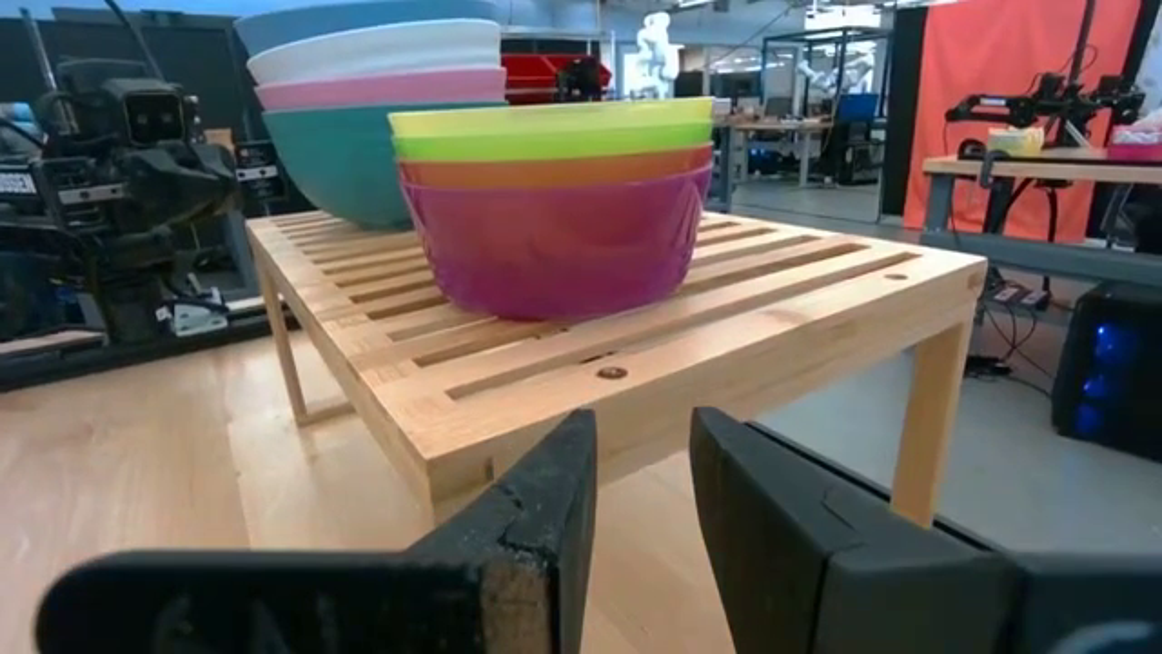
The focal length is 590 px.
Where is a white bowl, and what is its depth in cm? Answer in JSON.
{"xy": [425, 46], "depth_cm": 30.2}
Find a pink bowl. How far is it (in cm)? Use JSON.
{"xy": [574, 253], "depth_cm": 18.9}
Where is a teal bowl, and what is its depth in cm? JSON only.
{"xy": [333, 142], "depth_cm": 31.4}
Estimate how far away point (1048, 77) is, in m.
2.26
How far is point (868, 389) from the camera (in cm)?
231.7
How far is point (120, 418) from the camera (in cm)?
50.5
